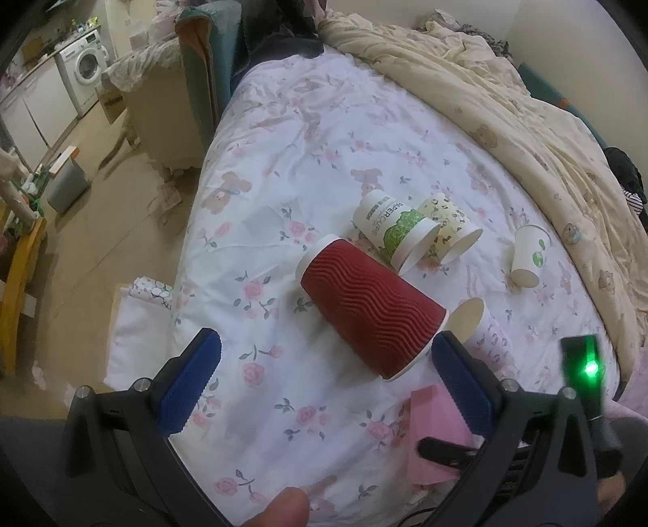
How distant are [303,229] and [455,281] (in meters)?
0.205

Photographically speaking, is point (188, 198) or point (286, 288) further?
point (188, 198)

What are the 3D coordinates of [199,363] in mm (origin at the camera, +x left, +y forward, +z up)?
(51, 86, -42)

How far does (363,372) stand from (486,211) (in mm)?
343

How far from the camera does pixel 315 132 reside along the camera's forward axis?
36.6cm

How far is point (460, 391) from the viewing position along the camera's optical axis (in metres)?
0.077

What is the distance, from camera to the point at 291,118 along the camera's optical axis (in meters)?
0.378

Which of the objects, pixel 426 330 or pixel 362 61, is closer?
pixel 426 330

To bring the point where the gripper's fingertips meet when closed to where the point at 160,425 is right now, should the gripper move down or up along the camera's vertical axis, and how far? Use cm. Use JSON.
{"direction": "down", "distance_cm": 1.8}

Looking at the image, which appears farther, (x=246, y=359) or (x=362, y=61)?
(x=362, y=61)

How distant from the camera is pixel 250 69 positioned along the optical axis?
409 millimetres

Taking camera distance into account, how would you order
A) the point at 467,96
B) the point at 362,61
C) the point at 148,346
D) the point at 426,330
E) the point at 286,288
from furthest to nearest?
the point at 362,61 → the point at 148,346 → the point at 467,96 → the point at 286,288 → the point at 426,330

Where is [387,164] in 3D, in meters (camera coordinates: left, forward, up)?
(-0.099, 0.368, 0.152)

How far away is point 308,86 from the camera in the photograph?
42.9 cm

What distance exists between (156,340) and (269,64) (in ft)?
2.318

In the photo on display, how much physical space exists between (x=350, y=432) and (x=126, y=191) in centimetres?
121.3

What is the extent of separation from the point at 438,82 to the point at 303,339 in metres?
0.626

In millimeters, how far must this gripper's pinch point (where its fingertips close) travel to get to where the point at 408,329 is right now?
80

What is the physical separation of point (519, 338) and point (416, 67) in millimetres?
644

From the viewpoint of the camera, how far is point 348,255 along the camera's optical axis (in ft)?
0.702

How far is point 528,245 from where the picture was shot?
0.284 meters

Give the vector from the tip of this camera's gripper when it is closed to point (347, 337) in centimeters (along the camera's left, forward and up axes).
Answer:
(-2.0, 8.2, -3.3)

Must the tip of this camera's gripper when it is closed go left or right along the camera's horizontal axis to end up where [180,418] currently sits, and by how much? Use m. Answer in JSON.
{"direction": "left", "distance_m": 0.052}

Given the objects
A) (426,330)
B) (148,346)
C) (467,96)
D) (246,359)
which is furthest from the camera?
(148,346)

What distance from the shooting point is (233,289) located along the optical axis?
0.230m

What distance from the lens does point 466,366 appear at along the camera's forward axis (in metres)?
0.078

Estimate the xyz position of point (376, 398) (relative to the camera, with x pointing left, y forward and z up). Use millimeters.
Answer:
(-51, 215, -135)
